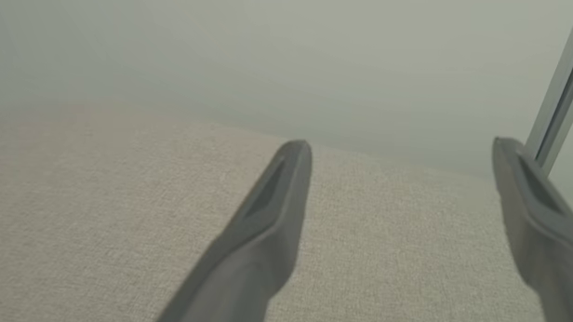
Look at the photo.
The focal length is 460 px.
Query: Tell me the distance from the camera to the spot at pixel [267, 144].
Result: 19.8 inches.
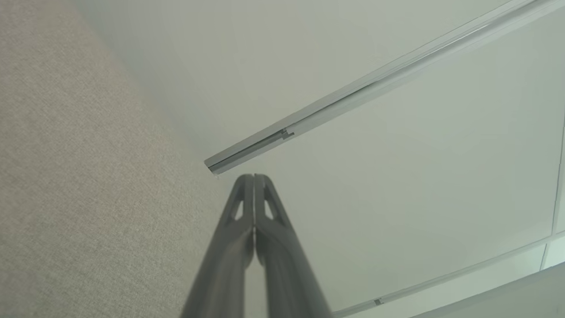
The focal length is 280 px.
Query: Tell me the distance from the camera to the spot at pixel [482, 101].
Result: 32.3 inches.
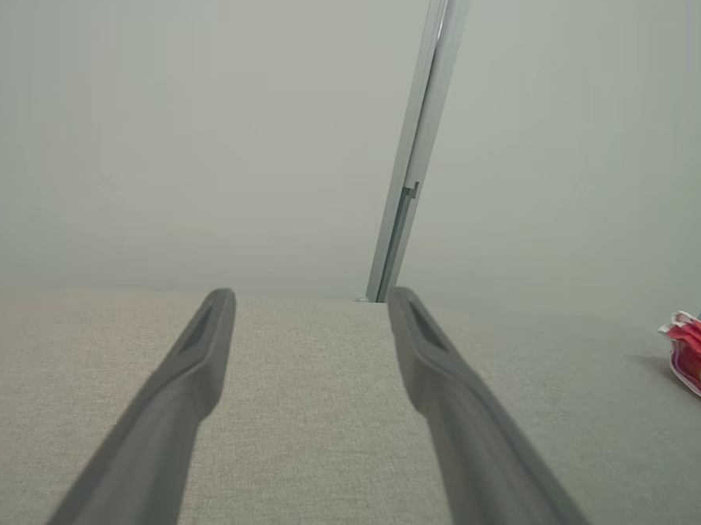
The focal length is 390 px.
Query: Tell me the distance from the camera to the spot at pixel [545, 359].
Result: 18.3 inches.
